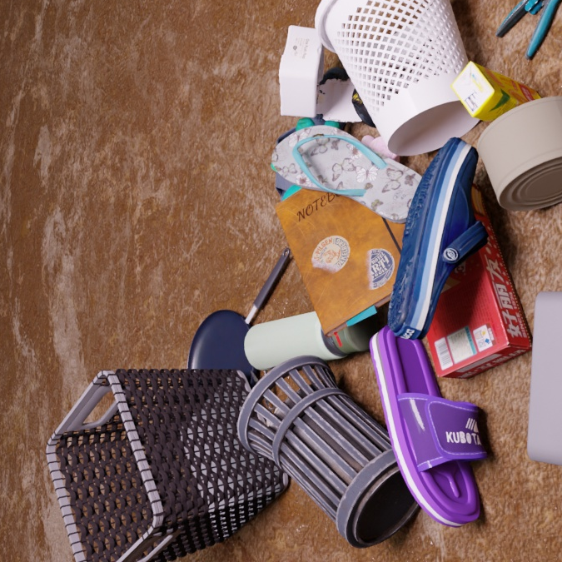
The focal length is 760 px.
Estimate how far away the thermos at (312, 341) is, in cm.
114.5
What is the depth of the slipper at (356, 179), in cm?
104.0
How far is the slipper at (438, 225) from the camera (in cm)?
90.3
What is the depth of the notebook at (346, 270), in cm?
102.5
